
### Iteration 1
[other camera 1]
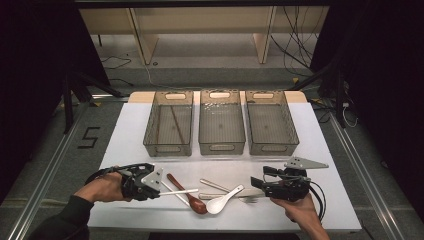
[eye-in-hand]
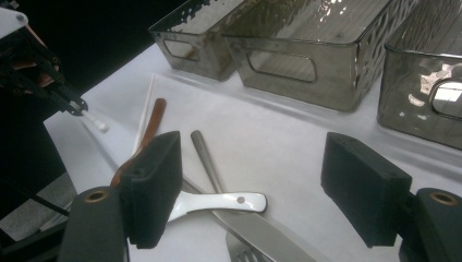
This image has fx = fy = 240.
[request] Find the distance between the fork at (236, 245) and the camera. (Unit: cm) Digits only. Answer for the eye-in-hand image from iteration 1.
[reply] 18

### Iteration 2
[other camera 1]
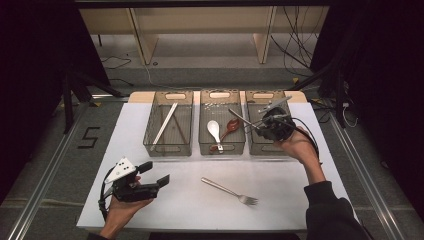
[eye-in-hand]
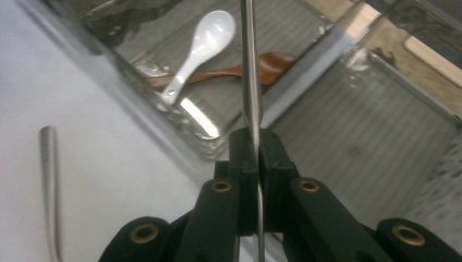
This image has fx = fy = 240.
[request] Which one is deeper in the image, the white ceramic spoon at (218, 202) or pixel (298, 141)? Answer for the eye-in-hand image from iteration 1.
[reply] pixel (298, 141)
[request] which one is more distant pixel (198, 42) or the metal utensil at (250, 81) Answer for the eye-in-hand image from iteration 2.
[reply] pixel (198, 42)
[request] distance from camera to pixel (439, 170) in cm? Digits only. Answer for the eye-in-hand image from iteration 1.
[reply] 17
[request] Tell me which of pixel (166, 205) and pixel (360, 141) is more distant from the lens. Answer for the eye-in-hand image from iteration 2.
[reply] pixel (360, 141)
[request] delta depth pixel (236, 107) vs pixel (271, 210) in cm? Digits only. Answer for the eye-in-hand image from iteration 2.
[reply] 18
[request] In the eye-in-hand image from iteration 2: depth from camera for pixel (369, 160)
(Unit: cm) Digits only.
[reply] 25
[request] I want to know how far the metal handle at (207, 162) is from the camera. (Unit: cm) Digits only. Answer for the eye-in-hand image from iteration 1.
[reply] 25
